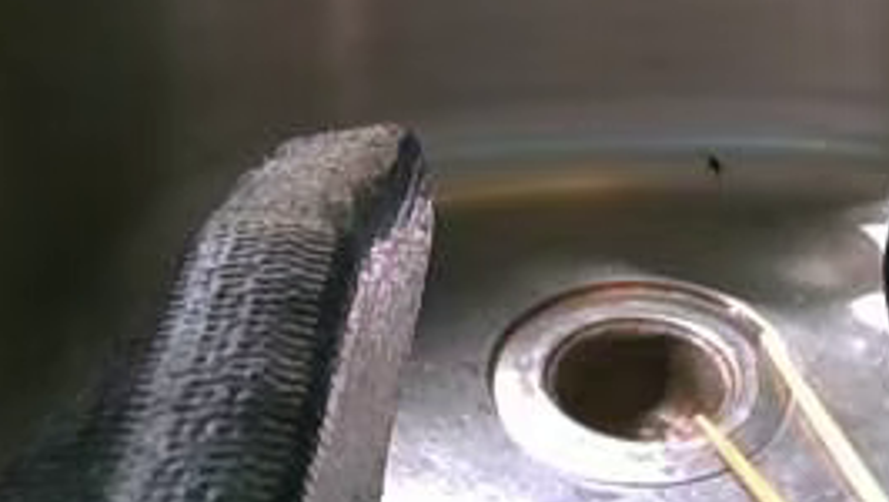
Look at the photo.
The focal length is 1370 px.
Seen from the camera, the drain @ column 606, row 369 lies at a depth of 49.1 centimetres.
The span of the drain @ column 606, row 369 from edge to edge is 10.1 centimetres.
